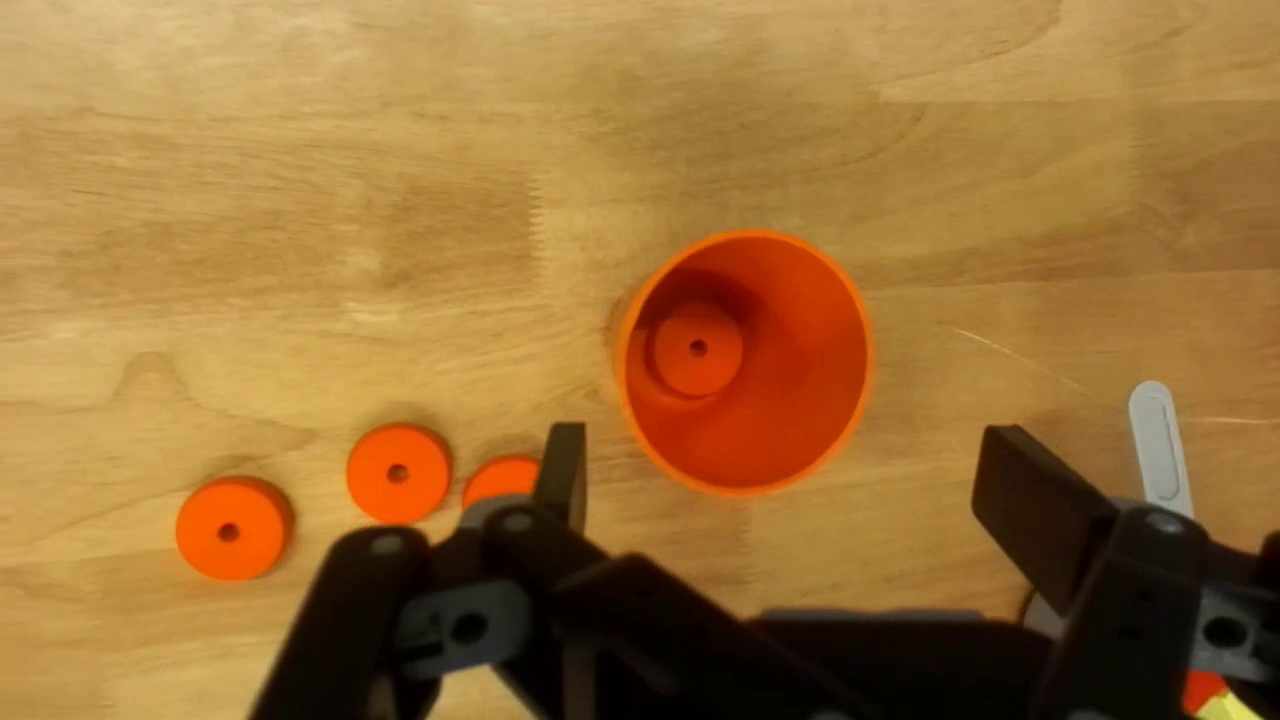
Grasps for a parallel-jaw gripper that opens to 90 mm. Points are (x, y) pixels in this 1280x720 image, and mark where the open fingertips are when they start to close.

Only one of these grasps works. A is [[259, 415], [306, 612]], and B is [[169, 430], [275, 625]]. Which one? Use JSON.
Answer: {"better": "B", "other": "slips"}

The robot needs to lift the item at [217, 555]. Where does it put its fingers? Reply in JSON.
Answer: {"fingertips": [[169, 471], [303, 575]]}

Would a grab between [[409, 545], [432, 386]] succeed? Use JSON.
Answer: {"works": true}

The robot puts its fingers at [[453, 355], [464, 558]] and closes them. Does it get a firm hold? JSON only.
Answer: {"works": false, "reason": "slips"}

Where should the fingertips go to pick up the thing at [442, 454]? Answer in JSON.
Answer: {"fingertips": [[387, 368], [413, 557]]}

